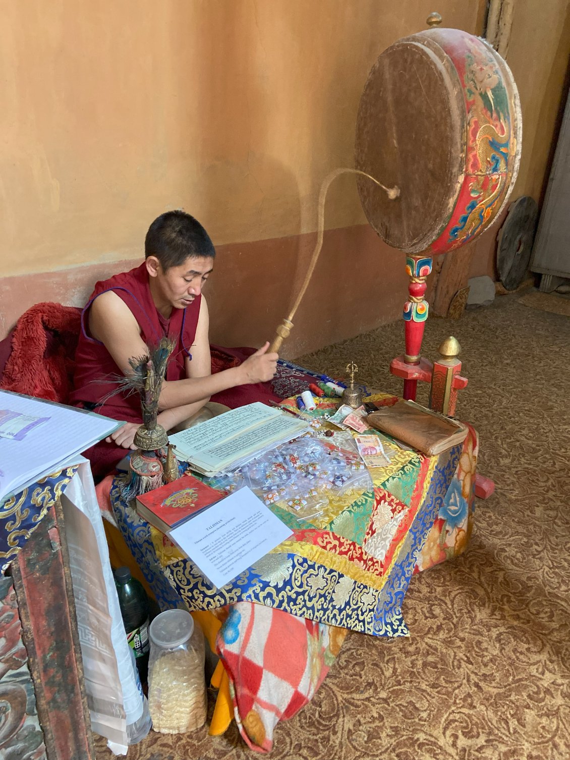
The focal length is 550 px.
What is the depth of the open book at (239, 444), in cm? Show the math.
Opposite edges: (179, 460), (287, 414)
Physical size ≈ 33.0 cm
Apparent size = √((287 - 179)² + (460 - 414)²) = 117 px
Depth = focal length × physical size / apparent size = 550 × 33.0 / 117 = 155.1 cm
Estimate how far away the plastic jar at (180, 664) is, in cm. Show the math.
Opposite edges: (174, 609), (178, 733)
Physical size ≈ 28.5 cm
Apparent size = √((178 - 174)² + (733 - 609)²) = 124 px
Depth = focal length × physical size / apparent size = 550 × 28.5 / 124 = 126.4 cm
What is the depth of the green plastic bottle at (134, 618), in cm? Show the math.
Opposite edges: (123, 567), (145, 681)
Physical size ≈ 28.8 cm
Apparent size = √((145 - 123)² + (681 - 567)²) = 116 px
Depth = focal length × physical size / apparent size = 550 × 28.8 / 116 = 136.6 cm
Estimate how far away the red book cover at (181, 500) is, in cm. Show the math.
Opposite edges: (136, 511), (226, 494)
Physical size ≈ 21.5 cm
Apparent size = √((226 - 136)² + (511 - 494)²) = 92 px
Depth = focal length × physical size / apparent size = 550 × 21.5 / 92 = 128.5 cm
